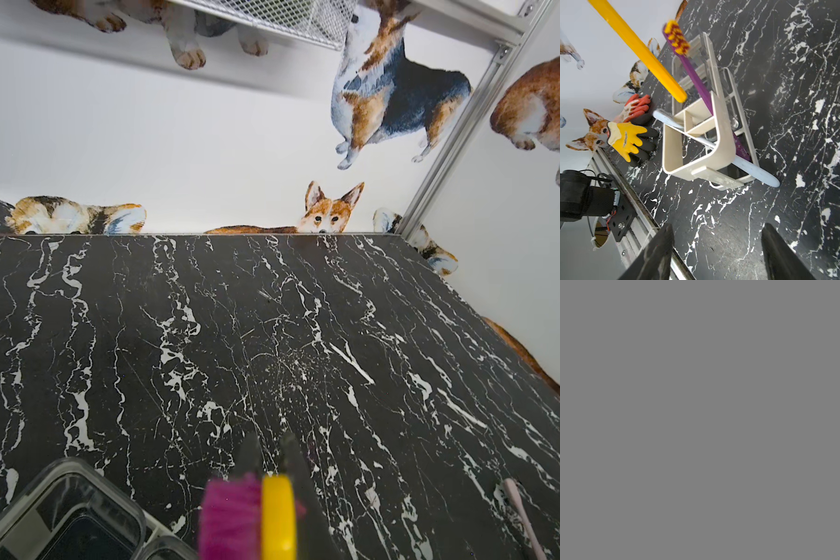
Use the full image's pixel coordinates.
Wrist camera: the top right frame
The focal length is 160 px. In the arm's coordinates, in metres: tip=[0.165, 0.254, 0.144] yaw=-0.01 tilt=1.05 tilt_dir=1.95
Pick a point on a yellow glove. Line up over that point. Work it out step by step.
Yellow glove: pixel (628, 140)
Spot straight below the gripper: (777, 230)
Offset right in the image: about -0.359 m
Offset up in the image: about 0.198 m
Image right, in the arm's axes = (cos(yaw), sin(yaw)) = (cos(-0.01), sin(-0.01)) = (1.000, -0.010)
Image up, in the arm's axes = (-sin(yaw), cos(yaw)) = (0.010, 1.000)
Move = offset right * image right + offset up * image up = -0.359 * (1.000, -0.010) + 0.198 * (0.010, 1.000) = (-0.357, 0.202) m
Goal = tip + move = (0.165, 0.254) + (-0.357, 0.202) = (-0.192, 0.456) m
Distance to move = sqrt((-0.357)^2 + 0.202^2) = 0.410 m
Lined up to begin with (within 0.02 m)? 0.410 >= 0.02, so no
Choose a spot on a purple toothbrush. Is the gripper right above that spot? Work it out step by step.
Purple toothbrush: pixel (694, 75)
Spot straight below the gripper: (777, 230)
Offset right in the image: about -0.025 m
Offset up in the image: about 0.132 m
Image right, in the arm's axes = (cos(yaw), sin(yaw)) = (cos(-0.01), sin(-0.01)) = (1.000, -0.010)
Image up, in the arm's axes = (-sin(yaw), cos(yaw)) = (0.010, 1.000)
Move = offset right * image right + offset up * image up = -0.025 * (1.000, -0.010) + 0.132 * (0.010, 1.000) = (-0.024, 0.132) m
Goal = tip + move = (0.165, 0.254) + (-0.024, 0.132) = (0.141, 0.386) m
Distance to move = sqrt((-0.024)^2 + 0.132^2) = 0.134 m
Lined up (within 0.02 m)? 0.134 >= 0.02, so no
